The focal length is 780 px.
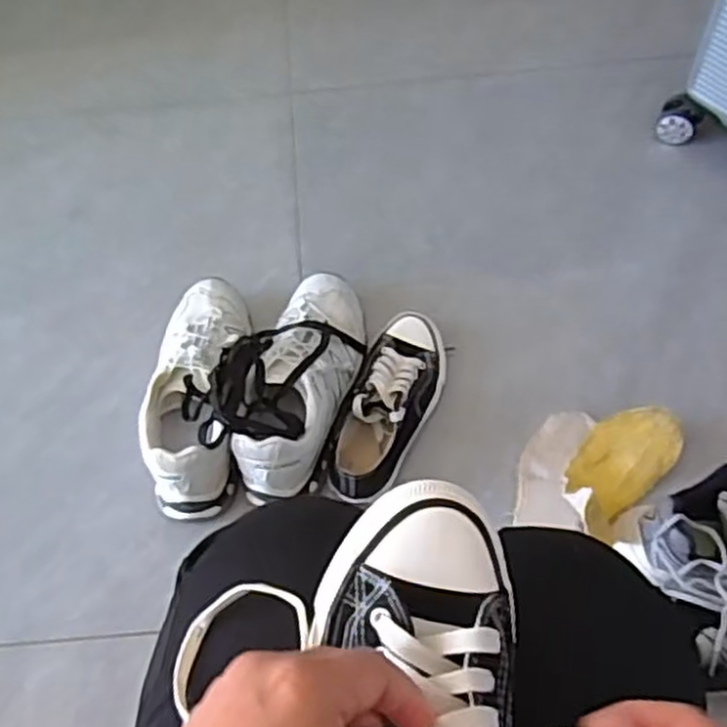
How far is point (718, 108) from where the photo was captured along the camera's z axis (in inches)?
41.16

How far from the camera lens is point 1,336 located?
96.3cm

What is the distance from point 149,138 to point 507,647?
989 millimetres

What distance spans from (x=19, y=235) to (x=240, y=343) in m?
0.459

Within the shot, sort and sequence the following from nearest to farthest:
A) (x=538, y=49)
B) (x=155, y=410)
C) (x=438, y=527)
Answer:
(x=438, y=527) < (x=155, y=410) < (x=538, y=49)

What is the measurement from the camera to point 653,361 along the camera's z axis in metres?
0.962

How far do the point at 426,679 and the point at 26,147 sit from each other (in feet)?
3.572

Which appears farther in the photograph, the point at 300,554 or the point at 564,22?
the point at 564,22

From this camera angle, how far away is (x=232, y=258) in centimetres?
103.0

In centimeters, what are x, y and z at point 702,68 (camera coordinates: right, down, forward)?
(44.9, -39.2, 104.5)

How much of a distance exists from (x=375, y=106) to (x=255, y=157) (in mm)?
204

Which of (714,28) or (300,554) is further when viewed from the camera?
(714,28)

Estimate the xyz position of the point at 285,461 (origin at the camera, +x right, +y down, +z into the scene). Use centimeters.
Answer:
(-7.7, 9.7, 77.4)

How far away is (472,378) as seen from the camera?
36.70 inches

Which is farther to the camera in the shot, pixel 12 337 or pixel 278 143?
pixel 278 143

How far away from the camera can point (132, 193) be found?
3.568ft

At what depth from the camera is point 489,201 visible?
1.087m

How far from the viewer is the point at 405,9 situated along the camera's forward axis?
1.316 metres

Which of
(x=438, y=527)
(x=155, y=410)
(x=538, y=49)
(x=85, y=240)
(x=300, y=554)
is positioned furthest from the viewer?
(x=538, y=49)

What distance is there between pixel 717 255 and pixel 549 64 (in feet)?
1.327

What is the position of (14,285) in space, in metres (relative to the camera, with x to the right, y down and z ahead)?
(-0.456, -0.101, 1.003)

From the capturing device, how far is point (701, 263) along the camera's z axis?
1.040 m

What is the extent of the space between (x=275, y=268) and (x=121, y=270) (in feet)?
0.660
